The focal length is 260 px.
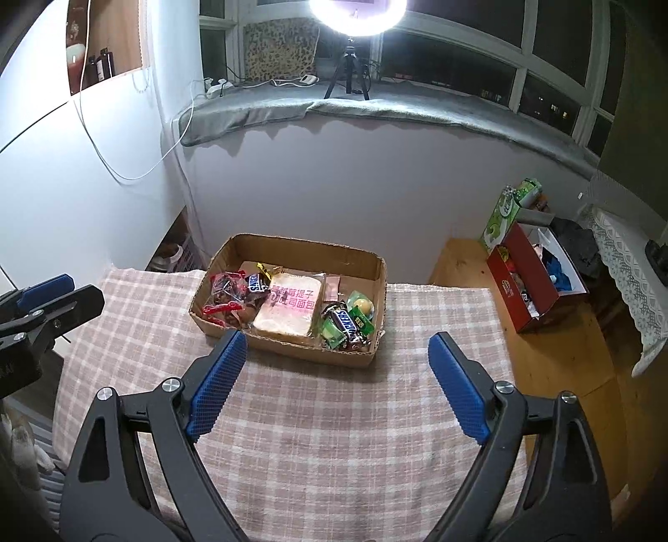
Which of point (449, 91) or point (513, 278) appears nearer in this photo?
point (513, 278)

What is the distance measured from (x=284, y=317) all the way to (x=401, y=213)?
0.62 metres

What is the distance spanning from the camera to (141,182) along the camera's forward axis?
54.3cm

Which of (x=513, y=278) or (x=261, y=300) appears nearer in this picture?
(x=261, y=300)

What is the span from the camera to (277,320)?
340 millimetres

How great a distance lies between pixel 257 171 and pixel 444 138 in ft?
1.85

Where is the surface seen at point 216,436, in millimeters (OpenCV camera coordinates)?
(-153, 224, 251)

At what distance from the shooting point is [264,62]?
0.95 meters

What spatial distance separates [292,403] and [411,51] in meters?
1.53

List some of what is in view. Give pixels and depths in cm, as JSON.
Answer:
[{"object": "wrapped bread slice", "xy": [292, 308], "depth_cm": 35.1}, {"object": "green carton", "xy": [505, 217], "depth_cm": 72.8}, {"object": "shallow cardboard box", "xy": [309, 249], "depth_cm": 41.5}, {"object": "checked tablecloth", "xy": [334, 437], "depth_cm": 26.7}]

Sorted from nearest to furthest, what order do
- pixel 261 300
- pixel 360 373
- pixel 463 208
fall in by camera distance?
pixel 360 373 → pixel 261 300 → pixel 463 208

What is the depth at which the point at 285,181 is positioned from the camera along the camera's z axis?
0.76m

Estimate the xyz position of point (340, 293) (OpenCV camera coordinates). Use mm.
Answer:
(9, 47, 409)

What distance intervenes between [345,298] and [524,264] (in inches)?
24.35

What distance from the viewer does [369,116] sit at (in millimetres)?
600

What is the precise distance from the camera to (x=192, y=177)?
0.73m

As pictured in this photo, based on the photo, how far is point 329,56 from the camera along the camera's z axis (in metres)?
0.95

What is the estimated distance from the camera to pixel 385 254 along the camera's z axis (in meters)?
0.97
